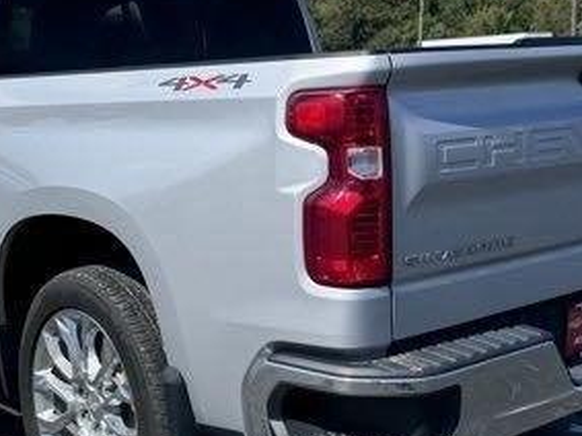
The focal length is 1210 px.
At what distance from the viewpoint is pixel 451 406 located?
3145mm

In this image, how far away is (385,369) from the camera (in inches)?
121

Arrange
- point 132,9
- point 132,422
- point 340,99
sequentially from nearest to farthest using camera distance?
point 340,99
point 132,422
point 132,9

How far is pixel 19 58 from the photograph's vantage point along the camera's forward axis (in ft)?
15.3

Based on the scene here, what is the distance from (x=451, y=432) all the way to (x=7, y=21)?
8.32 feet

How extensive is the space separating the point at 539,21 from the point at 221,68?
79.0 meters

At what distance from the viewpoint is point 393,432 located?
313cm

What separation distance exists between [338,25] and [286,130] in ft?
33.4

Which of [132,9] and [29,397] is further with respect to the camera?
[132,9]

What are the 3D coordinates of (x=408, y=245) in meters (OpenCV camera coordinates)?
(0.30, 0.07, 3.14)

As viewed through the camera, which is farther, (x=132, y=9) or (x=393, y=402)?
(x=132, y=9)

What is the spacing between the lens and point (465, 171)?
10.6ft

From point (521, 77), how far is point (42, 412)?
1.97 m

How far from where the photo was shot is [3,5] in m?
4.67

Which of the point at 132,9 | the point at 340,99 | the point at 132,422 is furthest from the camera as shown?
the point at 132,9

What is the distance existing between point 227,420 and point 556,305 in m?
1.06

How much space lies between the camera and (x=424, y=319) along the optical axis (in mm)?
3204

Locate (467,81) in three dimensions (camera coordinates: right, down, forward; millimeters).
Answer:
(471, -365, 3240)

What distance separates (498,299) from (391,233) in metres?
0.49

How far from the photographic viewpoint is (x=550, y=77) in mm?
3517

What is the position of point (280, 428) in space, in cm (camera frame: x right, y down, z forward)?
(-3, 55, 318)

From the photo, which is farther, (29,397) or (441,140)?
(29,397)

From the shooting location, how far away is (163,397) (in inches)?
137
